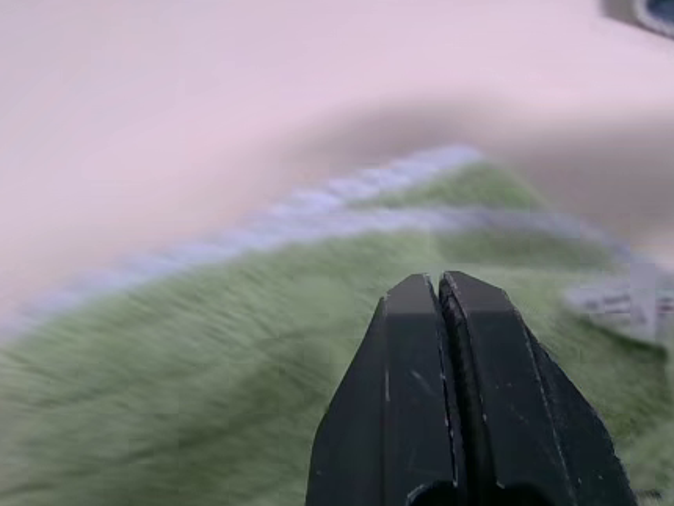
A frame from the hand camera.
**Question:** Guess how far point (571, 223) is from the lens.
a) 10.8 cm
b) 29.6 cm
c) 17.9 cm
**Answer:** c

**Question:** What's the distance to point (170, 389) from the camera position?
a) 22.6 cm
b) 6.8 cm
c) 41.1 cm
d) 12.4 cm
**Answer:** d

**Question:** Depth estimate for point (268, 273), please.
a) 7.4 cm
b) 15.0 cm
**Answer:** b

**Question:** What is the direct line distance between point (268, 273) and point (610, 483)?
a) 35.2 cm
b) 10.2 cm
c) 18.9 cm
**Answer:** b

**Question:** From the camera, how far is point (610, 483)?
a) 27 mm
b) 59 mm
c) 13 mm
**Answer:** b

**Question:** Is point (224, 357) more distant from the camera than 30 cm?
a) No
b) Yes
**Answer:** a

